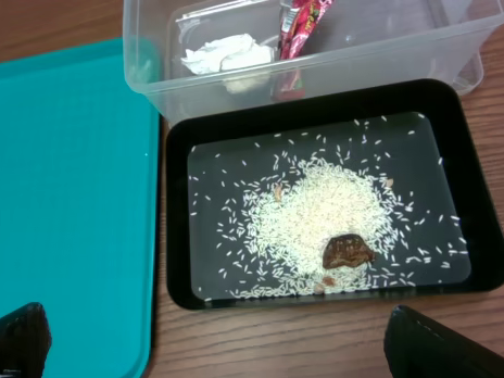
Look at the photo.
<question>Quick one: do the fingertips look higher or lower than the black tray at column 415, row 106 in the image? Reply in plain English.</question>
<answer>The fingertips are lower in the image.</answer>
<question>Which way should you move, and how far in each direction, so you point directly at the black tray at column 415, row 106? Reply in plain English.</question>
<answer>Centering the claw on the black tray means moving it 19.2 cm right and 0.7 cm up.</answer>
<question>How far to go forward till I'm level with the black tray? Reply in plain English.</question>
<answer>Looking down the gripper's axis, the fingertips are behind the black tray by 27.3 cm.</answer>
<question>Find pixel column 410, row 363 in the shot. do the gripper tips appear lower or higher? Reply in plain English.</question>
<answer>In the shot, the gripper tips appear higher than pixel column 410, row 363.</answer>
